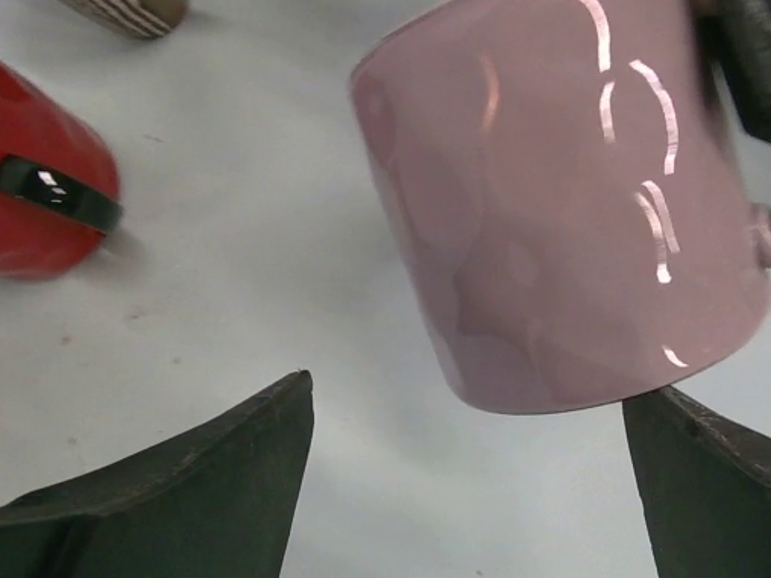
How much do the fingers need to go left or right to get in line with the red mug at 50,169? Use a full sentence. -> Centering the tool tip on the red mug at 50,169 calls for a sideways translation of 15.2 centimeters to the left.
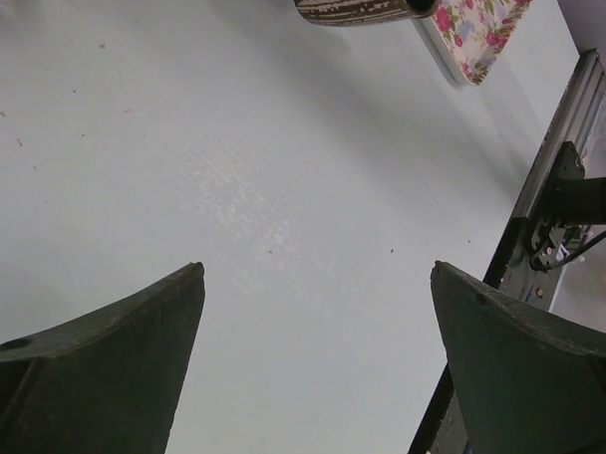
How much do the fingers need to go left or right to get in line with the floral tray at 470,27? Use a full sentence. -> Centering the tool tip on the floral tray at 470,27 calls for a sideways translation of 17.2 centimeters to the right.
